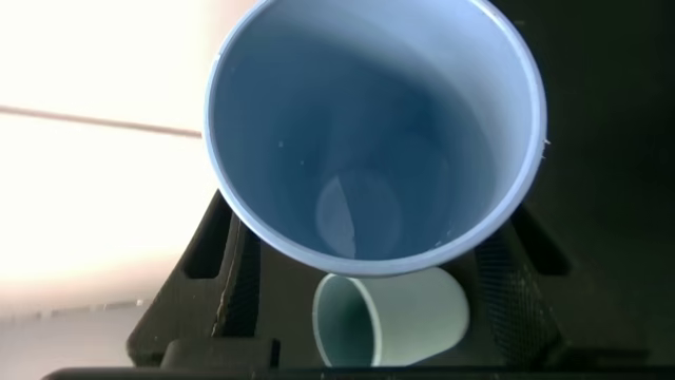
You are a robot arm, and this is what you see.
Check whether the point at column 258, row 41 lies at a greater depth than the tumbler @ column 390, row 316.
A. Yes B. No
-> B
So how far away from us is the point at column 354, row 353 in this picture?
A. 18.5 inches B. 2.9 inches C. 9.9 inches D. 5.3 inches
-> C
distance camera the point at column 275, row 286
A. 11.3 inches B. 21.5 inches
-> B
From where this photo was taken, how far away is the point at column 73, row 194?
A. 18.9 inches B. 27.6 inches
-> A
